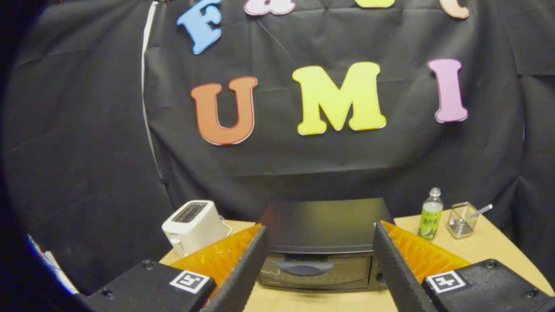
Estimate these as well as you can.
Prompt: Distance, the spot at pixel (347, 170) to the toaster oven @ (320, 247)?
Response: 0.476 metres.

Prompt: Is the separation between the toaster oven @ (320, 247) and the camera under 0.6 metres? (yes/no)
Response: Yes.

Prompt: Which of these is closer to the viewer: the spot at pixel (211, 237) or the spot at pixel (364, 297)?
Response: The spot at pixel (364, 297).

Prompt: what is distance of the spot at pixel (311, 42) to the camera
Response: 0.749 metres.

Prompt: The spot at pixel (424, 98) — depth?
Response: 0.675 metres.

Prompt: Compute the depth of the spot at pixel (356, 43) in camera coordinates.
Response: 0.708 metres.

